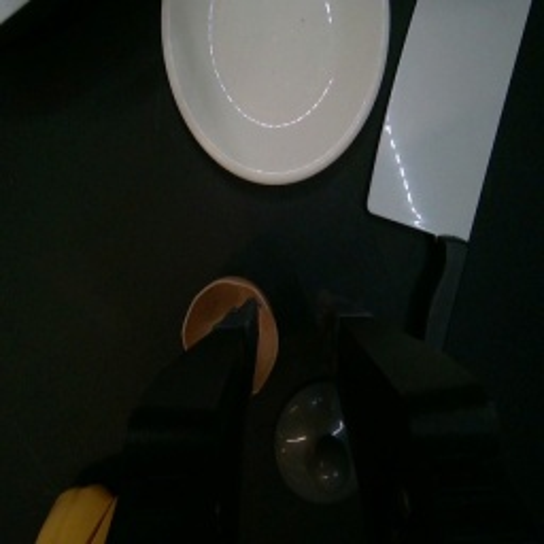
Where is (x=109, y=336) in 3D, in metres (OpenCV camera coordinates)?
(-0.088, 0.026, 0.181)

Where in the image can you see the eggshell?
(209, 311)

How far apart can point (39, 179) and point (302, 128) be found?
137mm

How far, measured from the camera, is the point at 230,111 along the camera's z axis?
16.1cm

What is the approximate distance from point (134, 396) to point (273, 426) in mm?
78

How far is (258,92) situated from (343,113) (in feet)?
0.14

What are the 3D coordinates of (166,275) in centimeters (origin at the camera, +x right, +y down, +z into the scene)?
(-5.5, 0.1, 17.5)

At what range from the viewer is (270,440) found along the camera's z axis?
0.605ft

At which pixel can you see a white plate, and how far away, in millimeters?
(277, 86), 160 millimeters

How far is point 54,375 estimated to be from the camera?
0.604ft

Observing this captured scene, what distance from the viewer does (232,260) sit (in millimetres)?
174

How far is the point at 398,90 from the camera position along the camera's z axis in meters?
0.16

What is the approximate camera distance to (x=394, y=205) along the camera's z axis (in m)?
0.17

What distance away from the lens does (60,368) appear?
0.602 feet

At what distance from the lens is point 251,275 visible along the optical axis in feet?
0.57

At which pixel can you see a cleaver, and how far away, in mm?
[449,117], 161 mm

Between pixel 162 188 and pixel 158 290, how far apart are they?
0.131 ft
